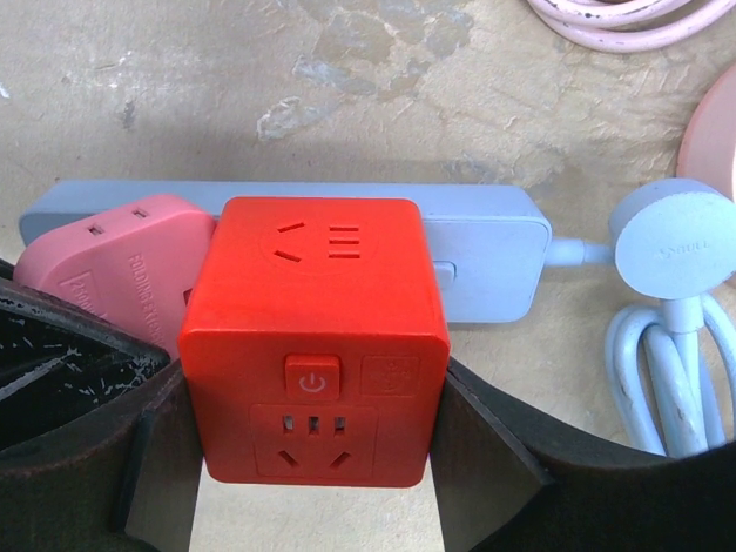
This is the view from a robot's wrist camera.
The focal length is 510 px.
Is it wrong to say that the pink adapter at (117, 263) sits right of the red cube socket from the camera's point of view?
yes

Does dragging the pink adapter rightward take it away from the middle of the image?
no

